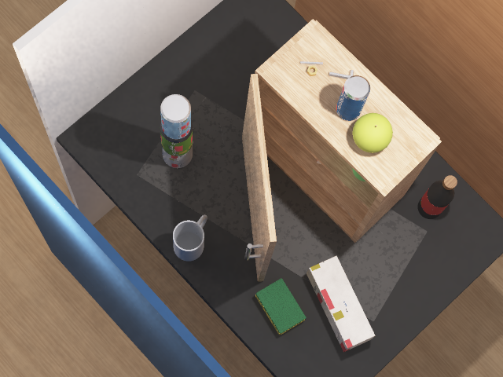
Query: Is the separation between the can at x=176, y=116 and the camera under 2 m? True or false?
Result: false
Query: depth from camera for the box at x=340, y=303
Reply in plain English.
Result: 2.63 m or so.
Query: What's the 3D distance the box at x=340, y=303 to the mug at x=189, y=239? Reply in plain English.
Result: About 0.40 m, straight-line.
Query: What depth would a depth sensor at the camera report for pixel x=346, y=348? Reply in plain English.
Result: Approximately 2.60 m.
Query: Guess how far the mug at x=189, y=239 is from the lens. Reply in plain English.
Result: 2.71 m, roughly.
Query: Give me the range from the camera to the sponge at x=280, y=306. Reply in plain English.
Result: Roughly 2.65 m.
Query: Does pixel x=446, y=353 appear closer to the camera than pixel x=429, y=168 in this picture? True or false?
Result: false
